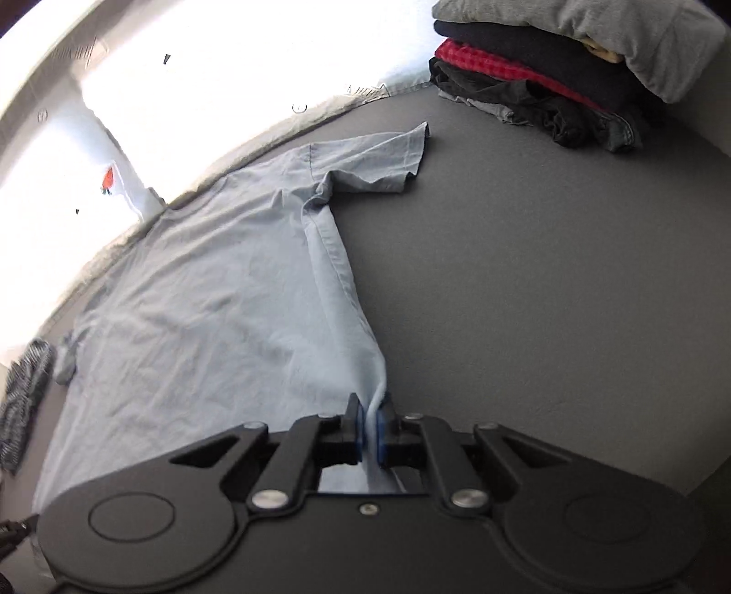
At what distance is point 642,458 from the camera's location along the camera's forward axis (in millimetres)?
151

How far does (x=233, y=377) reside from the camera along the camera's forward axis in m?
0.299

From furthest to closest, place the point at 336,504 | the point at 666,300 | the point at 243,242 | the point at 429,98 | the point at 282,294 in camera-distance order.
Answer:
the point at 429,98 → the point at 243,242 → the point at 282,294 → the point at 666,300 → the point at 336,504

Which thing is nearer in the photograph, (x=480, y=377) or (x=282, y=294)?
(x=480, y=377)

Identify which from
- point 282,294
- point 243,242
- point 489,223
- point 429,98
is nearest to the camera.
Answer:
point 489,223

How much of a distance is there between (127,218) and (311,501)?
32.54 inches

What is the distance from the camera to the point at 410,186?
372 mm

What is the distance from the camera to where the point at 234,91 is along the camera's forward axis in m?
0.512

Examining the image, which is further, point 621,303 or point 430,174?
point 430,174

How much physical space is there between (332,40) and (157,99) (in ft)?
1.164

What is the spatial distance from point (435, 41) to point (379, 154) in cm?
35.6

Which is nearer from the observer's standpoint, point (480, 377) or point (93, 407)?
point (480, 377)

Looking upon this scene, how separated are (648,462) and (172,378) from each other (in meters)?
0.437

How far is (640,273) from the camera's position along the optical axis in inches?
8.46

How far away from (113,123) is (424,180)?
0.614m

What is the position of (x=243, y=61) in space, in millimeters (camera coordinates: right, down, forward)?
(-242, -477, 469)

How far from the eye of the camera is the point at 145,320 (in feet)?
1.367

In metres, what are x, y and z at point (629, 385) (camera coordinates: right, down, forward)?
(0.172, 0.045, 0.179)

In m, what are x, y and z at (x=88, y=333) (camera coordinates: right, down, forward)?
(-0.539, 0.030, 0.480)

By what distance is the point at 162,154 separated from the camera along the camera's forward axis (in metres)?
0.540

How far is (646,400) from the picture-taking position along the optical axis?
0.168 meters

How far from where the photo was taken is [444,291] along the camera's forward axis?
0.275m

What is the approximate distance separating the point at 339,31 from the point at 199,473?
28.29 inches
